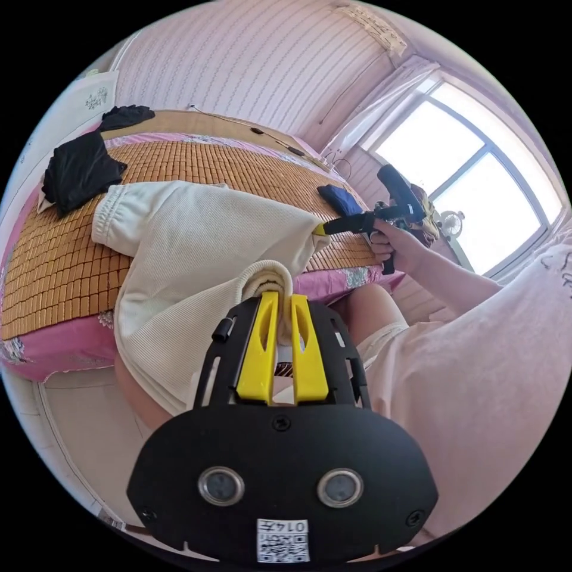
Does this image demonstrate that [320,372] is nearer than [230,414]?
No

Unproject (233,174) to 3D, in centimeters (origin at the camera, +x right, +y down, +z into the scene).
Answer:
(-24.4, -53.5, 63.0)

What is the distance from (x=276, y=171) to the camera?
83.2 cm

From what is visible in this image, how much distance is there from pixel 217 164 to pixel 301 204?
0.458m

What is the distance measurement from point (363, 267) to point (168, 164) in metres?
0.999

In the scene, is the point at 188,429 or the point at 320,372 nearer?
the point at 188,429

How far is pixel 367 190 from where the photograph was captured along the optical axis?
1837 mm

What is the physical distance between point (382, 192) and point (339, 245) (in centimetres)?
171.9

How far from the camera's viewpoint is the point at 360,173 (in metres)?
1.831

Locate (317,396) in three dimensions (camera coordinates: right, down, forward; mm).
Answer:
(12, 42, 60)

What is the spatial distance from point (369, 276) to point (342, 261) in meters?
0.216

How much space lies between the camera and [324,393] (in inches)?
2.38

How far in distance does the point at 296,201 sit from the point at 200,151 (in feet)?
1.903

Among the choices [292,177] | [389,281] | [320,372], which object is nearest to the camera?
[320,372]

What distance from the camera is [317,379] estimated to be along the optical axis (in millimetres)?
66

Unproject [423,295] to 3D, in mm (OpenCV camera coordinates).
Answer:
(1680, 37, 1667)

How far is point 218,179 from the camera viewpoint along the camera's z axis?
0.566m

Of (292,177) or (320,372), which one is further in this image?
(292,177)

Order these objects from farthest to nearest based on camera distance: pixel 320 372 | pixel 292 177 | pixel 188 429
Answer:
pixel 292 177, pixel 320 372, pixel 188 429

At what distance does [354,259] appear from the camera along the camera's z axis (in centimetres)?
75.1

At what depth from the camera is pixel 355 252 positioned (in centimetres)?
78.8

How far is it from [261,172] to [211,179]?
320 mm

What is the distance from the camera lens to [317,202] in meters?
0.874
